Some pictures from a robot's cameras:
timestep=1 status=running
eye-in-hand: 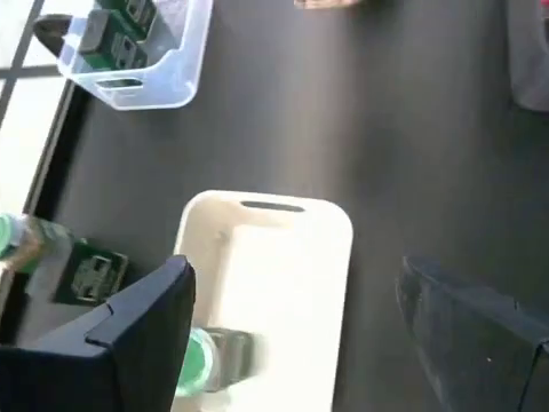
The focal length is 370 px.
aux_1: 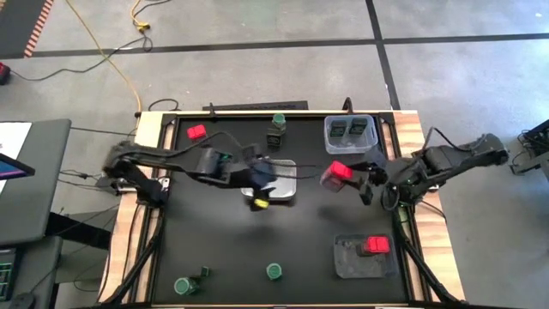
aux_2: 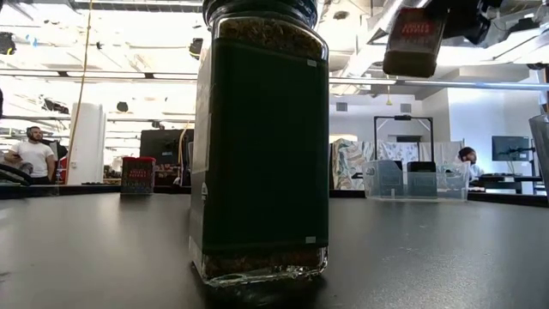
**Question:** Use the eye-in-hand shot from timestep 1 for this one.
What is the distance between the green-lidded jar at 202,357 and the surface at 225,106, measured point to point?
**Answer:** About 29.7 cm.

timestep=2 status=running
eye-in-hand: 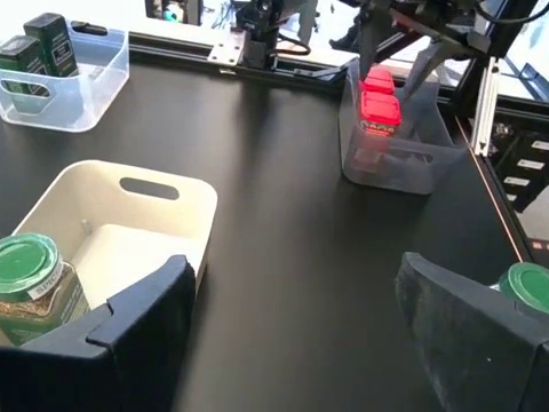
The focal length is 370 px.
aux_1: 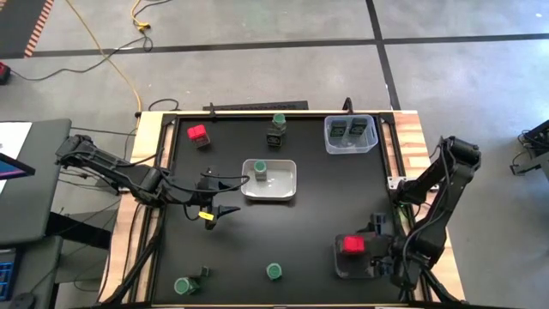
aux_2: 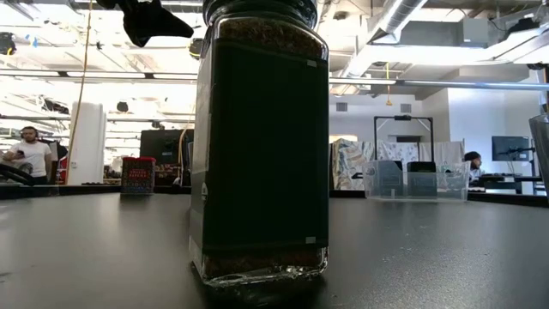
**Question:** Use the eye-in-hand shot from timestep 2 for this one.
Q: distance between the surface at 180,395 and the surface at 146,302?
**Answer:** About 25.2 cm.

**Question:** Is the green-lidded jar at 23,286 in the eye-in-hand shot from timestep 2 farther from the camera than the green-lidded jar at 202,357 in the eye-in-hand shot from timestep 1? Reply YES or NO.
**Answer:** NO.

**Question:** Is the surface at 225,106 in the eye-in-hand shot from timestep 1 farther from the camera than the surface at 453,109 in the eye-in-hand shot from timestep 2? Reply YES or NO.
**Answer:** NO.

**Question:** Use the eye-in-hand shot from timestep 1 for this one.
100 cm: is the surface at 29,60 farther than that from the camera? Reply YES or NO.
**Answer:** YES.

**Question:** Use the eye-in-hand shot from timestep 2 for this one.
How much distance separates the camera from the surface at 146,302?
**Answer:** About 7.3 cm.

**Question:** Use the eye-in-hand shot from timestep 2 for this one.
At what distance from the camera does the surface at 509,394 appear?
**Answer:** About 6.5 cm.

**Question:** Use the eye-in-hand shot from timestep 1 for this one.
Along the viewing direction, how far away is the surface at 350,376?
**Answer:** About 32.2 cm.

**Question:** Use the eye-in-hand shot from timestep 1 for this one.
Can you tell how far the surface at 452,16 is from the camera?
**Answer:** About 41.3 cm.

